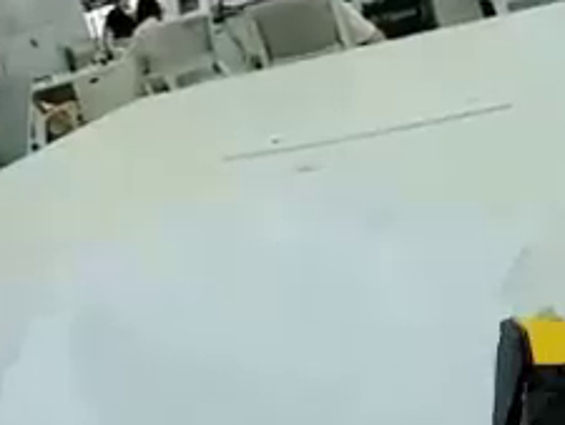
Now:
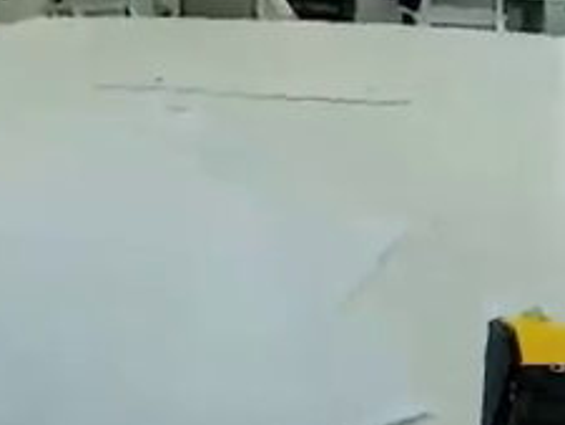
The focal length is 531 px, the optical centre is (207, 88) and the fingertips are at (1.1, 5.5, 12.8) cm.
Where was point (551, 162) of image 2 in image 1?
out of view
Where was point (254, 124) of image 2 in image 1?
[369, 166]
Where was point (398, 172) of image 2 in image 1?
[507, 182]
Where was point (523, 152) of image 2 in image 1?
out of view
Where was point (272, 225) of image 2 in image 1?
[405, 261]
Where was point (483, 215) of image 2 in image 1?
out of view
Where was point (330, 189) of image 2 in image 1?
[450, 215]
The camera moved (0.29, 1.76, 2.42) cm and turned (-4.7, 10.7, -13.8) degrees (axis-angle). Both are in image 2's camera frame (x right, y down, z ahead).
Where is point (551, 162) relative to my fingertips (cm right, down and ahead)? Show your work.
Match in image 1: out of view, so can't triangulate
Estimated depth ≈ 28.7 cm
Right of the camera ≈ 22.1 cm
Down from the camera ≈ 4.7 cm
Offset = (right, down, depth) - fingertips = (22.1, 4.7, 28.7) - (1.1, 5.5, 12.8) = (21.0, -0.8, 15.9) cm
Between the fingers? no
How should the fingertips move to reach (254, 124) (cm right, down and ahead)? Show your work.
Match in image 1: (369, 166)
Lens distortion: too large to triangulate
Estimated depth ≈ 38.3 cm
Right of the camera = (x - centre x) × depth / focal length = (254 - 207) × 38.3 / 531 = 3.4 cm
Down from the camera = (y - centre y) × depth / focal length = (124 - 88) × 38.3 / 531 = 2.6 cm
Offset = (right, down, depth) - fingertips = (3.4, 2.6, 38.3) - (1.1, 5.5, 12.8) = (2.3, -2.9, 25.5) cm
Between the fingers? no
